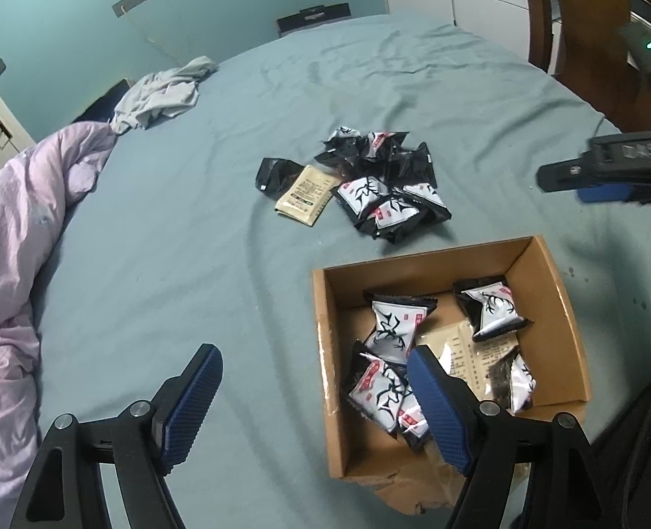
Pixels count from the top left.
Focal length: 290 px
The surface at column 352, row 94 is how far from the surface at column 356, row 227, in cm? They're about 29.5 cm apart.
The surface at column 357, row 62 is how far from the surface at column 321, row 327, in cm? They're about 57.5 cm apart.
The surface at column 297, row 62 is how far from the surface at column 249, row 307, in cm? They're about 58.7 cm apart.
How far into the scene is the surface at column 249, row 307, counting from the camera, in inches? It's about 10.7 in away.
